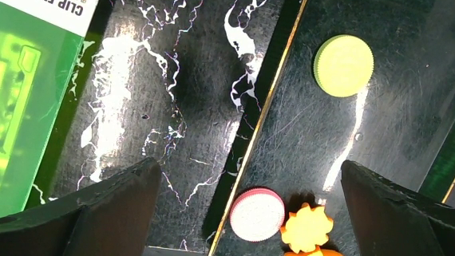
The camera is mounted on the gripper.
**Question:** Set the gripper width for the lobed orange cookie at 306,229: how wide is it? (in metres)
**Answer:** 0.039

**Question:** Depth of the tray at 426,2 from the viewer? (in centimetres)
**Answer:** 23.3

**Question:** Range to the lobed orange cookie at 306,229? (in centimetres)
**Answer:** 25.1

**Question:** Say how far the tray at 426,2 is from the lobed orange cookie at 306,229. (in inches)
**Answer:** 7.8

